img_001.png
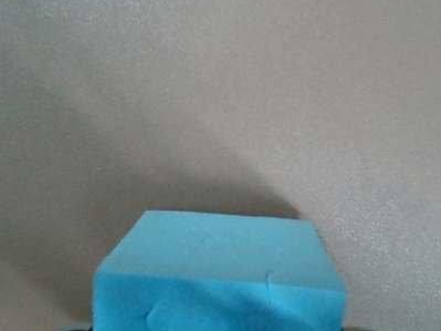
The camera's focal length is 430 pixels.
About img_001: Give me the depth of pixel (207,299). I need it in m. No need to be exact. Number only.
0.10
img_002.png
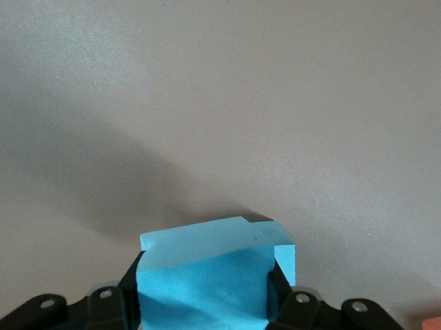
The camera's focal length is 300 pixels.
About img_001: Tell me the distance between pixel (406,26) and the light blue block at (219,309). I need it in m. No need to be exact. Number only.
0.12
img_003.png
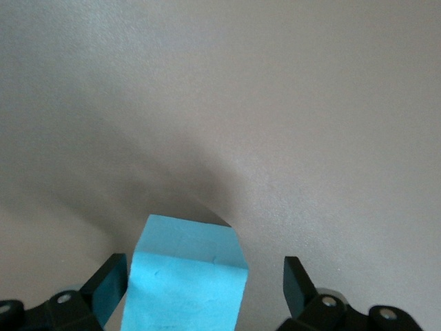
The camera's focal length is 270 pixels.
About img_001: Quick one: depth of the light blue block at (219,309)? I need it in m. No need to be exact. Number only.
0.10
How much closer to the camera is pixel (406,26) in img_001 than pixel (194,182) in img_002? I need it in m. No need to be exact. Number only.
0.12
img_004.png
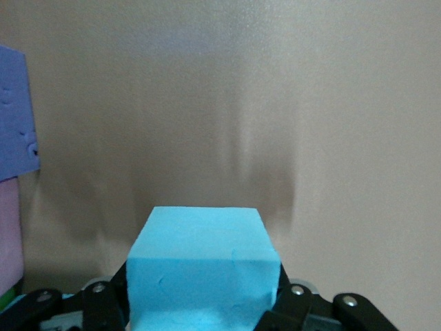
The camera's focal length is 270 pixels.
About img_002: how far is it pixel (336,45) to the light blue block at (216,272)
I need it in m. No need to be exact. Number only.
0.24
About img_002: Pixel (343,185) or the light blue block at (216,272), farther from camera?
pixel (343,185)
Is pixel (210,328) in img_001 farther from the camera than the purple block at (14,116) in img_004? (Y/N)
N.
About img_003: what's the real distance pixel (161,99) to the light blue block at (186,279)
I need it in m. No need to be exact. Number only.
0.11
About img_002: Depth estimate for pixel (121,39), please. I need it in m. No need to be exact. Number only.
0.25
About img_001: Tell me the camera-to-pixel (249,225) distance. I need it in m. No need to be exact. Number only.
0.15
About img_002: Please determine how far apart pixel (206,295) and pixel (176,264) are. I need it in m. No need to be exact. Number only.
0.02
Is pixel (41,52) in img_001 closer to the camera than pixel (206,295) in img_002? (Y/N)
N.
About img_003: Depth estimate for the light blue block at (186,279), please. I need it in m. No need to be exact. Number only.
0.14
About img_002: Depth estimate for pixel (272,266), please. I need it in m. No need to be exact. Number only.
0.14
